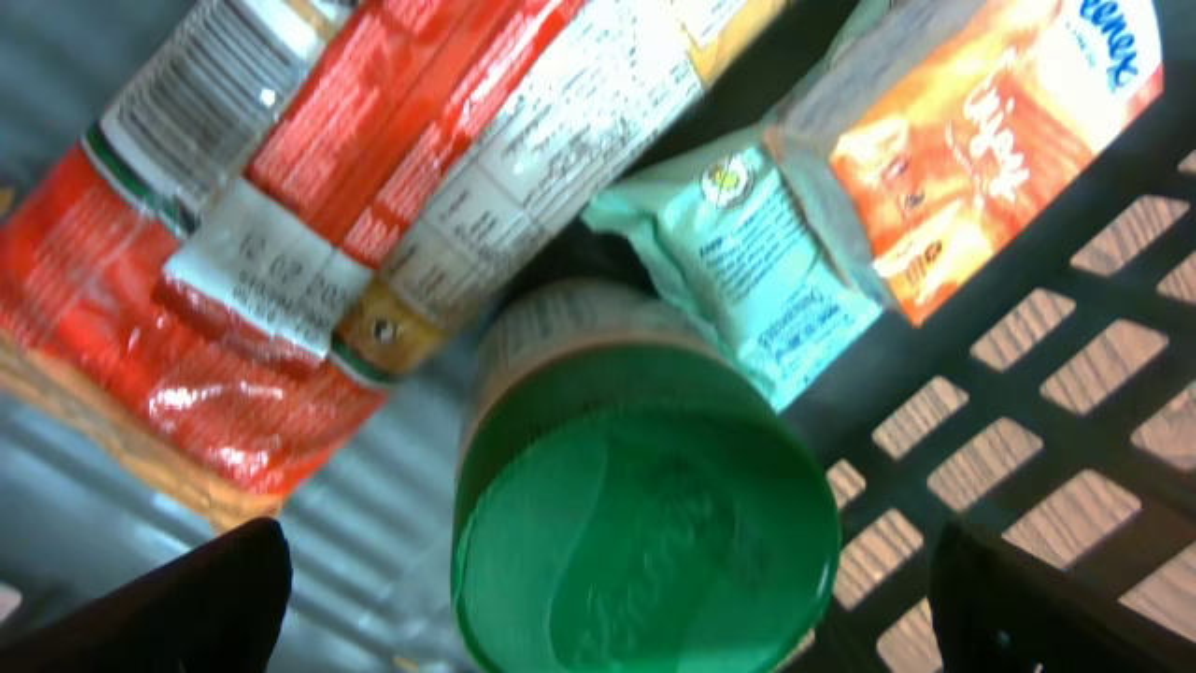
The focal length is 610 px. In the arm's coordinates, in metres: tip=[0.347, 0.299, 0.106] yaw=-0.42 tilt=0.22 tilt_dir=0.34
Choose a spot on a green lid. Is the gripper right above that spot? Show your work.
Green lid: at (645, 526)
Where the gripper would land: (589, 536)
Error right in the picture ≈ 0.009 m
Error up in the picture ≈ 0.001 m
Picture right, in the arm's axes = (cos(yaw), sin(yaw)) = (cos(-0.42), sin(-0.42)) = (0.913, -0.408)
Picture up, in the arm's axes = (-sin(yaw), cos(yaw)) = (0.408, 0.913)
Move = error right · picture right + error up · picture up = 0.009 · (0.913, -0.408) + 0.001 · (0.408, 0.913) = (0.009, -0.003) m
Goal = tip + move = (0.347, 0.299) + (0.009, -0.003) = (0.356, 0.296) m
Distance to move = √(0.009² + (-0.003)²) = 0.009 m
Lined up (within 0.02 m)? 0.009 < 0.02, so yes
